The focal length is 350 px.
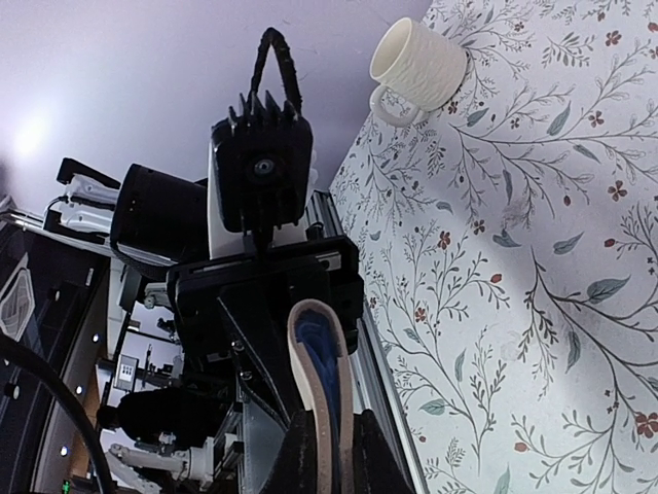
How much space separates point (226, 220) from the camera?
137 millimetres

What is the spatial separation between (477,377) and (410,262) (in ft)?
0.511

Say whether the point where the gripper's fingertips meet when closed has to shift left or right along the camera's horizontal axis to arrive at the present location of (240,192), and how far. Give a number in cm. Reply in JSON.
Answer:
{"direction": "left", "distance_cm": 3.5}

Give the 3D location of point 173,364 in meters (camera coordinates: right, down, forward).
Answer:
(-1.723, 1.308, 3.429)

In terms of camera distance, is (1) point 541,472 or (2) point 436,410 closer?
(1) point 541,472

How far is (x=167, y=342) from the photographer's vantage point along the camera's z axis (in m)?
3.649

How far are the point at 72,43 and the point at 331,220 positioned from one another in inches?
24.29

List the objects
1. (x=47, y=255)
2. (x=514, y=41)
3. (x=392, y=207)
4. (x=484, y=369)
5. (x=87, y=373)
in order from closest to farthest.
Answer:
(x=484, y=369) < (x=514, y=41) < (x=392, y=207) < (x=47, y=255) < (x=87, y=373)

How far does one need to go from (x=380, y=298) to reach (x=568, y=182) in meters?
0.248

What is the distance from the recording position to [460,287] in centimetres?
29.6

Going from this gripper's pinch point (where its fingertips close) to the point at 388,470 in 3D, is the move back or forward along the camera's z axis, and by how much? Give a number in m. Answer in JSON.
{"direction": "back", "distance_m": 0.032}

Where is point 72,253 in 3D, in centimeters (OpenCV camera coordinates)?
(-74.3, 2.4, 82.1)

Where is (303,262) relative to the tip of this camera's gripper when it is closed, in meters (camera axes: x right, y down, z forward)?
(-0.014, -0.044, 0.078)

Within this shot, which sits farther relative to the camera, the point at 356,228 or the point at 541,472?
the point at 356,228

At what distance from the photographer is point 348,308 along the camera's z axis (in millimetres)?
195

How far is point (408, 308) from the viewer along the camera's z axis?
355 mm

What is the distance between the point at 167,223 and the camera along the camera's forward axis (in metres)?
0.204

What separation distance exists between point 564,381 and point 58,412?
5425mm

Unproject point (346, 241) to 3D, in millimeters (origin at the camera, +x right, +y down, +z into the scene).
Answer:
(9, -2, 188)

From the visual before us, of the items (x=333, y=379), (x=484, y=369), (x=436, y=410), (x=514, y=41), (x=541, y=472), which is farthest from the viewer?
(x=514, y=41)

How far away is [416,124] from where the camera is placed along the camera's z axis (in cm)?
44.0

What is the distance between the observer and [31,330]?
363.3cm

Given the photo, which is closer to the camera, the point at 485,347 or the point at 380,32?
the point at 485,347

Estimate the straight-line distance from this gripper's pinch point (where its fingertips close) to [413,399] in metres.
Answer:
0.244

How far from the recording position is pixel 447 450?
0.245m

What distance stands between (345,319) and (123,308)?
1006 mm

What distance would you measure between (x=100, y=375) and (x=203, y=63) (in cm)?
367.0
